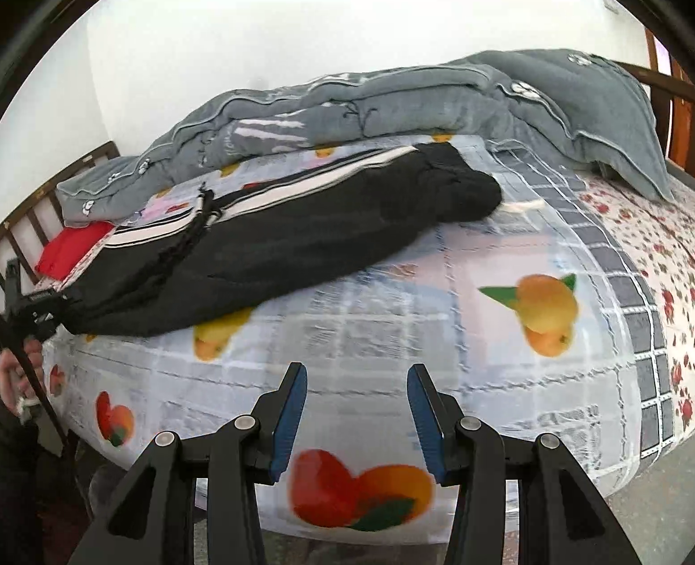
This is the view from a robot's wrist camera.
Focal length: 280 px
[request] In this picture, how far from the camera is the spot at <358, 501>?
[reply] 4.7 inches.
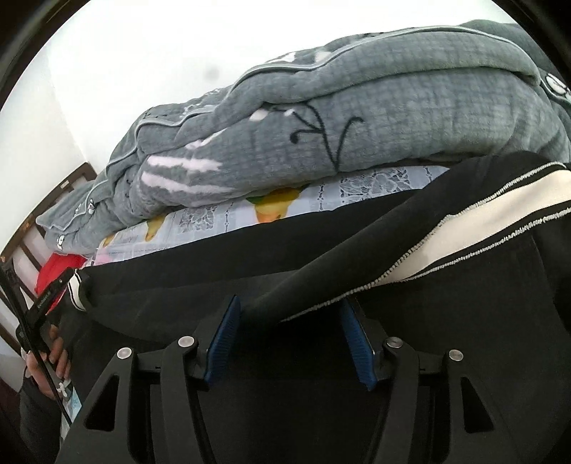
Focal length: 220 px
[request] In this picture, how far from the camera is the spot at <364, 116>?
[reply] 6.3 inches.
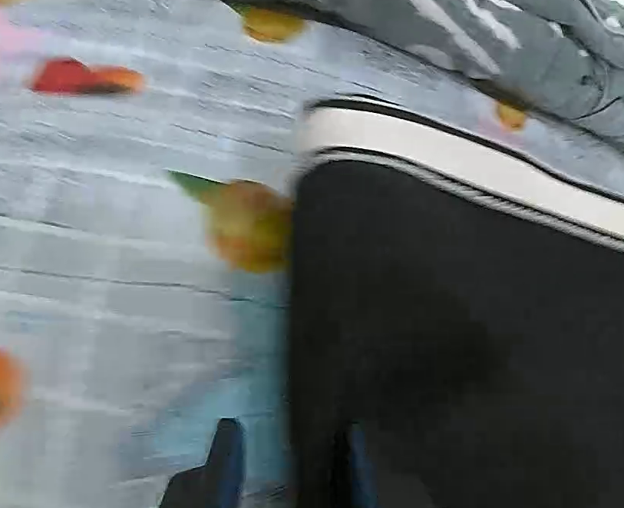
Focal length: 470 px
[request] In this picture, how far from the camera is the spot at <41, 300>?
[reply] 6.3 inches.
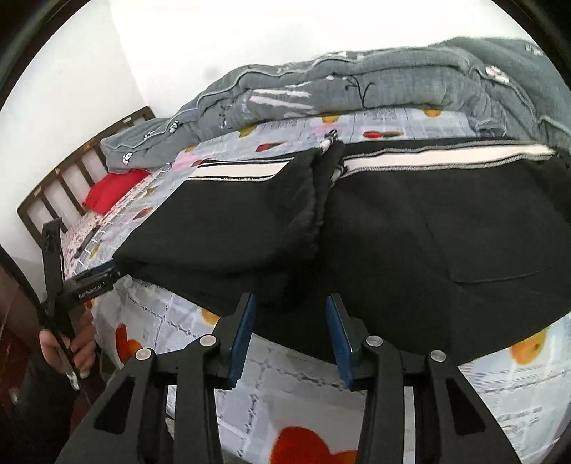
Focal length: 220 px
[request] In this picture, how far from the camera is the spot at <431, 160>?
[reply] 8.4 inches.
